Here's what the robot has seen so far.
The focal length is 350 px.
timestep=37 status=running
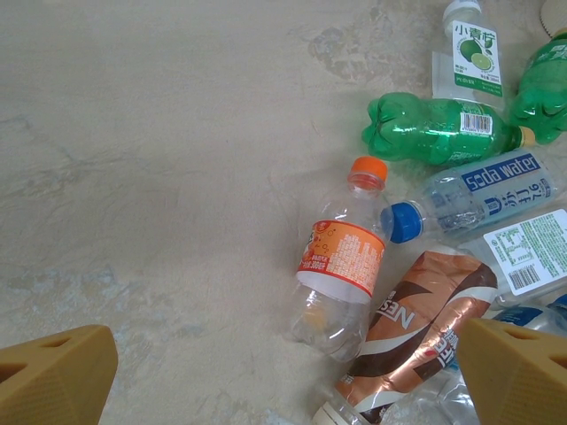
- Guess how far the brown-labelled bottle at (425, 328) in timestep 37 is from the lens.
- Close to 231 millimetres.
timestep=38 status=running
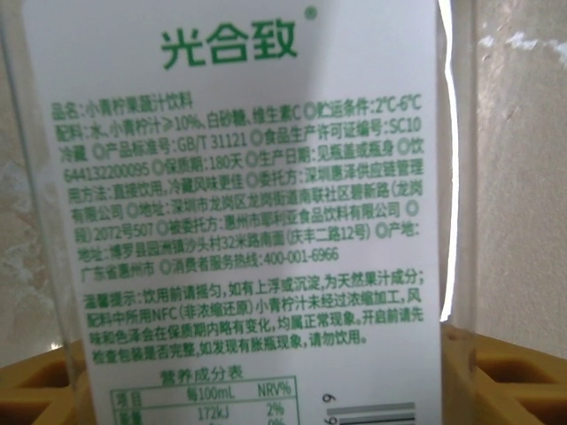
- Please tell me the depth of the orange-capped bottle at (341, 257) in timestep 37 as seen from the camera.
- Estimated at 237 millimetres.
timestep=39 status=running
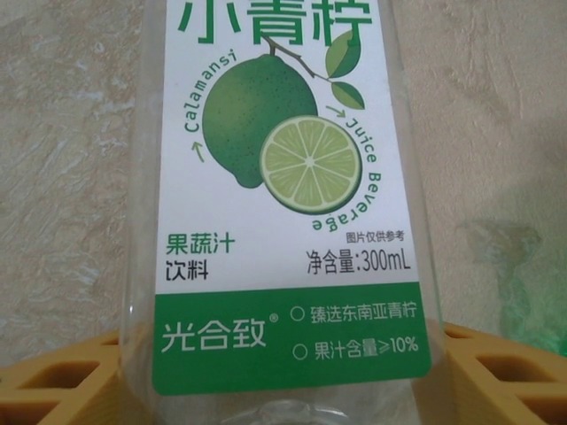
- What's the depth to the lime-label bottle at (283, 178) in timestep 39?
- Looks like 72 millimetres.
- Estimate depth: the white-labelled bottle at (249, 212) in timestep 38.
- 48 millimetres from the camera.
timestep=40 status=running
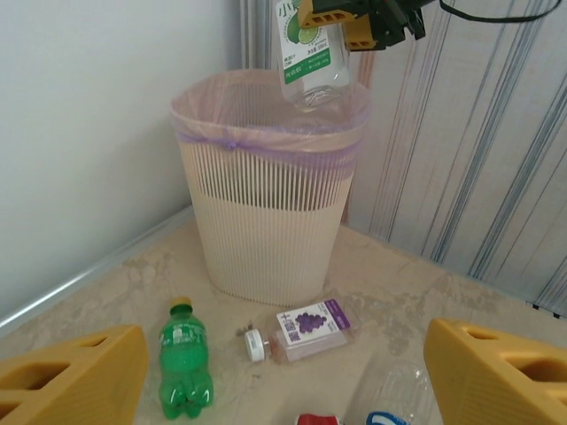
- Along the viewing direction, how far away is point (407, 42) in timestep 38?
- 45 millimetres or so.
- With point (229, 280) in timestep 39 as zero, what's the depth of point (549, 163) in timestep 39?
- About 73 millimetres.
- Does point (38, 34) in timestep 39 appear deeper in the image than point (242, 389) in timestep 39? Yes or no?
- yes
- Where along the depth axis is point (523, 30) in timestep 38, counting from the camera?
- Looks like 81 millimetres.
